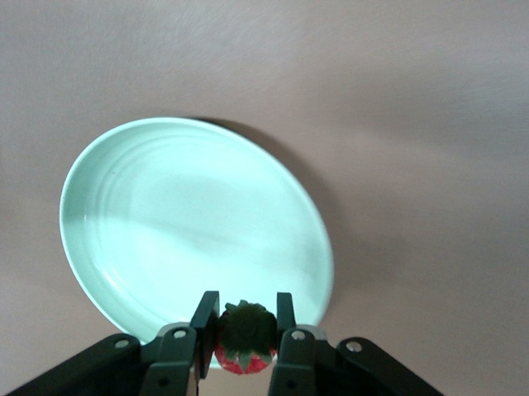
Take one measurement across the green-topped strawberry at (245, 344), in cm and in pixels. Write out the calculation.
Actual size: about 2.9 cm
Edge pixels: (243, 372), (250, 304)
Size in pixels = sqrt((250 - 243)^2 + (372 - 304)^2) = 68 px
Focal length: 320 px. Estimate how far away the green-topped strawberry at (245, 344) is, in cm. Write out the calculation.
Depth = focal length * actual size / size in pixels = 320 * 2.9 / 68 = 13.6 cm
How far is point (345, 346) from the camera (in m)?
0.110
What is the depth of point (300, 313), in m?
0.230
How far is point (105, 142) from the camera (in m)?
0.207
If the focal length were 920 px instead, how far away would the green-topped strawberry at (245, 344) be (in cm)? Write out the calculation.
Depth = focal length * actual size / size in pixels = 920 * 2.9 / 68 = 39.2 cm
